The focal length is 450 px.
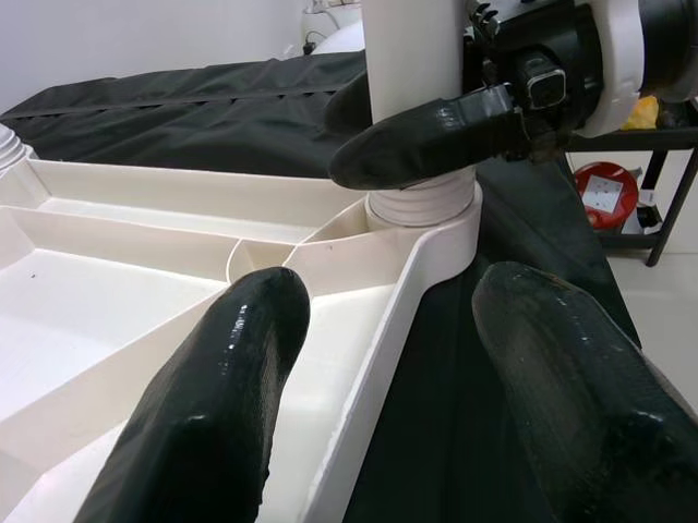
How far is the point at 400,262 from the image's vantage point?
193 mm

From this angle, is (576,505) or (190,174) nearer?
(576,505)

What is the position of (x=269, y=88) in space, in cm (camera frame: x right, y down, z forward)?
(-7.9, -16.5, 42.0)

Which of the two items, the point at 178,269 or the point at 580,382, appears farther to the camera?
the point at 178,269

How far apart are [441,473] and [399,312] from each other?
0.173 feet

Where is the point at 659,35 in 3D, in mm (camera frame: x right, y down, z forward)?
(97, -72, 139)

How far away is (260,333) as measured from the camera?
0.230ft

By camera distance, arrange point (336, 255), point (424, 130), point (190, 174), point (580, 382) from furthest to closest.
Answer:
point (190, 174)
point (336, 255)
point (424, 130)
point (580, 382)

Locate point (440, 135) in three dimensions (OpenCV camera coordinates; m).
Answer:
(0.027, -0.040, 0.139)

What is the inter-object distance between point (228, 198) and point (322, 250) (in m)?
0.097

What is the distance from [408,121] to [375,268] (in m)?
0.072

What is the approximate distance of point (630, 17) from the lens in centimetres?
13.5

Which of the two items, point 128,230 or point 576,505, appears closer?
point 576,505

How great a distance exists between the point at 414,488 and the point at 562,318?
0.283 feet

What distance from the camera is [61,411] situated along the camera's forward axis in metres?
0.157

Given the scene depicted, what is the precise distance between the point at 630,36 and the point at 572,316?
4.54 inches

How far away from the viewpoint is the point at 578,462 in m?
0.061

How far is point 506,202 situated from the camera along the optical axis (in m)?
0.240

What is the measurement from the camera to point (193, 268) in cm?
22.8

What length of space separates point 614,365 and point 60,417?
0.176 m

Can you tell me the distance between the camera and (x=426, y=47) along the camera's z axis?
14.9 cm

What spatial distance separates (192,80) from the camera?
483 millimetres

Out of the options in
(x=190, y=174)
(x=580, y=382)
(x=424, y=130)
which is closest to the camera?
(x=580, y=382)
